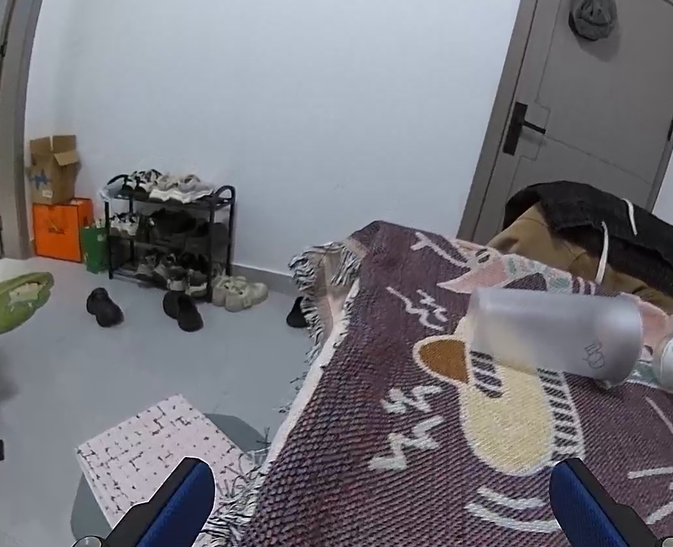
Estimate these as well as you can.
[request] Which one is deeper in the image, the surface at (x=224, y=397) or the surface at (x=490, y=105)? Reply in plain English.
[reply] When the surface at (x=490, y=105) and the surface at (x=224, y=397) are compared by camera distance, the farther is the surface at (x=490, y=105).
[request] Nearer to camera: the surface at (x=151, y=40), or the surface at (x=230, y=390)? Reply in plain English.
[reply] Of the surface at (x=151, y=40) and the surface at (x=230, y=390), the shallower in depth is the surface at (x=230, y=390).
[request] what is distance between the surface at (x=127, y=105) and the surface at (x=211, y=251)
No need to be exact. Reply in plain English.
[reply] As the crow flies, the surface at (x=127, y=105) to the surface at (x=211, y=251) is 0.9m.
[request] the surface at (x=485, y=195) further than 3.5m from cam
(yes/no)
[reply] No
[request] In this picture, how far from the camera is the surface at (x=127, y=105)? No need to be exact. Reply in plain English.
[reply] The surface at (x=127, y=105) has a depth from the camera of 1.7m.
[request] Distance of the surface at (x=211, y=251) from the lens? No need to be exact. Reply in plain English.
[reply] The range from the camera to the surface at (x=211, y=251) is 1.7m.
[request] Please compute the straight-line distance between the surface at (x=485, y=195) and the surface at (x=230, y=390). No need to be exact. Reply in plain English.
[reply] The surface at (x=485, y=195) and the surface at (x=230, y=390) are 1.3m apart.
